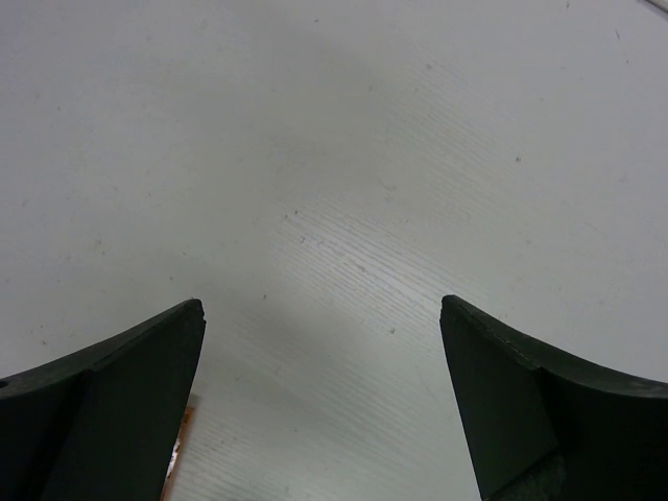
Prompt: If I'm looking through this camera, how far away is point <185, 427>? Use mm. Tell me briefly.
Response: Depth: 253mm.

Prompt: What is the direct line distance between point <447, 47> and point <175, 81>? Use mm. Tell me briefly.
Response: Roughly 194mm in a straight line.

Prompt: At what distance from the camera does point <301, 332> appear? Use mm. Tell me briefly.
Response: It's roughly 268mm from the lens.

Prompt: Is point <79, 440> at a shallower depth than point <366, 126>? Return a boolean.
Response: True

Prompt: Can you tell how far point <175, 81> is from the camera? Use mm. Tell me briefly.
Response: About 275mm.

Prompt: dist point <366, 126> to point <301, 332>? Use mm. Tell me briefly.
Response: Around 147mm.

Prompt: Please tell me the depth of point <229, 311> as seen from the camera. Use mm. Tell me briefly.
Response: It's about 264mm away.

